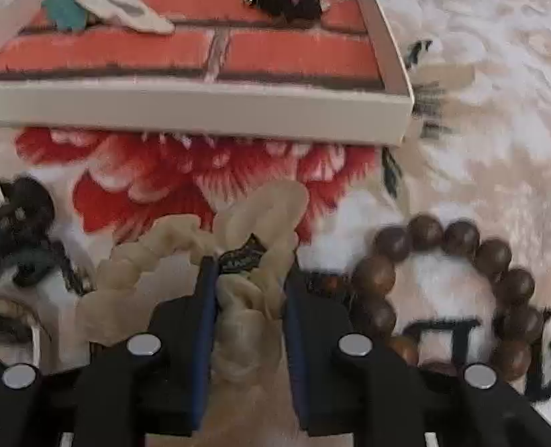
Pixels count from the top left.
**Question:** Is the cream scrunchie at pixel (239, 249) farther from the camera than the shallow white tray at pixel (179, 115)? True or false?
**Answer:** false

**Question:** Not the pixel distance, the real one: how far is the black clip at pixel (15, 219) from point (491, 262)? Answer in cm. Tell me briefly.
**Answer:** roughly 21.5 cm

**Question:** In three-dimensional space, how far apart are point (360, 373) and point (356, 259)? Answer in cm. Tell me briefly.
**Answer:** Roughly 12.0 cm in a straight line.

